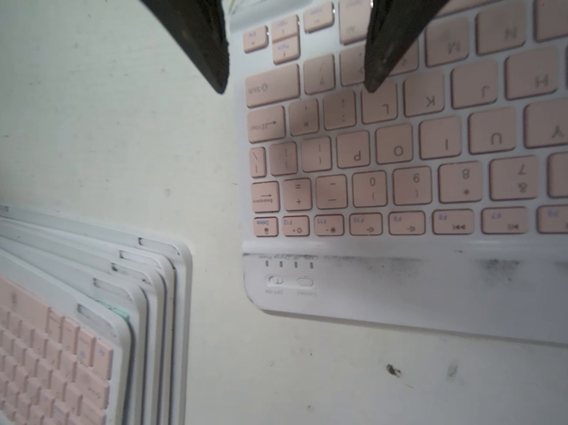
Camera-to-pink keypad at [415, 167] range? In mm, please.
92 millimeters
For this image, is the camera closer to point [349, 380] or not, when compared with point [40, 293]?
Yes
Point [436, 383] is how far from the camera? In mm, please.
93 millimeters
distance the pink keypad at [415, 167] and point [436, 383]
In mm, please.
83 millimeters
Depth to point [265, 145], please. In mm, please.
119 millimeters
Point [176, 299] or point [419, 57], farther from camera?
Point [176, 299]
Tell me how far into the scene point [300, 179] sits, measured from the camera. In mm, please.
112 millimeters
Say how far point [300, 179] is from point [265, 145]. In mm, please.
25 millimeters
